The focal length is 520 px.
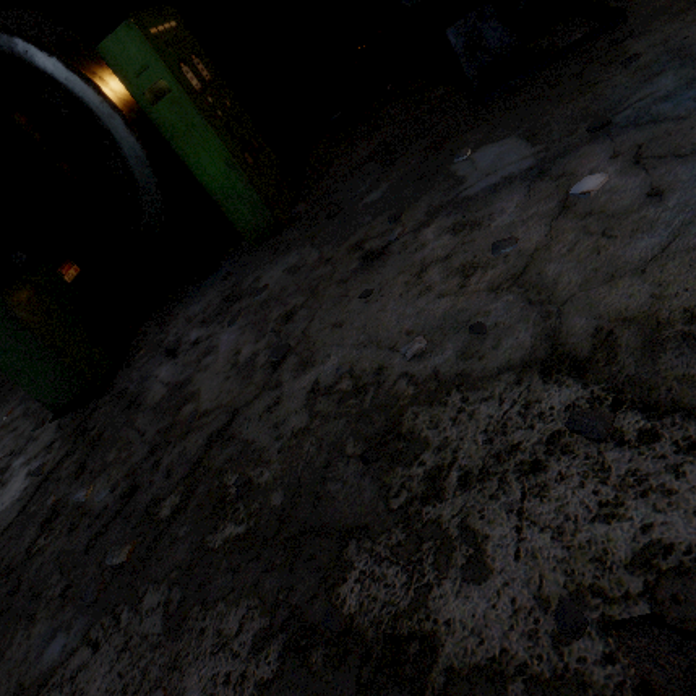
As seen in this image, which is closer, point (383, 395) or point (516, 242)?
point (383, 395)

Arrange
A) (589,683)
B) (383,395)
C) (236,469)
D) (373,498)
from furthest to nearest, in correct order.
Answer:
(236,469) → (383,395) → (373,498) → (589,683)

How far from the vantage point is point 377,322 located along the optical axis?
3342 millimetres

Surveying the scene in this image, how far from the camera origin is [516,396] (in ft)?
7.58

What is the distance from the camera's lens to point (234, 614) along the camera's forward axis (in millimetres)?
2288

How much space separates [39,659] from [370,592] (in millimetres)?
2046

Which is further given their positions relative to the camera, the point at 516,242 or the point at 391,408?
the point at 516,242

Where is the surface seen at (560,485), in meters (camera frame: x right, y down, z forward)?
(0.75, 0.49, 1.92)

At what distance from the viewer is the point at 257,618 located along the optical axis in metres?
2.21

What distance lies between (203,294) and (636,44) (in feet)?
15.0

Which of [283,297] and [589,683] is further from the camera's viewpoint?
[283,297]

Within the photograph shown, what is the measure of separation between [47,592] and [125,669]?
1.14m

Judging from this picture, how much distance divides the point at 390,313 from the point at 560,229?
1.09 metres

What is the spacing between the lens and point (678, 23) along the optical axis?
159 inches

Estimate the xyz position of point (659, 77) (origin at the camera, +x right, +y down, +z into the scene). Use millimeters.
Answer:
(2118, -1855, 3612)

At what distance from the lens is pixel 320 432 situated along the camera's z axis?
286 cm

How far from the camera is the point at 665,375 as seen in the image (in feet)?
6.59

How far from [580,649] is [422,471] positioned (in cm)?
88

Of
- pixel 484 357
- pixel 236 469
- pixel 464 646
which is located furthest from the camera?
pixel 236 469

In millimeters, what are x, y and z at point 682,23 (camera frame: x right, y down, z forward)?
(2524, -2465, 4003)

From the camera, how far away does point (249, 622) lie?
7.28ft

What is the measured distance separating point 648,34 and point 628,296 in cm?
312

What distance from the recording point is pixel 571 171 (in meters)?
3.36
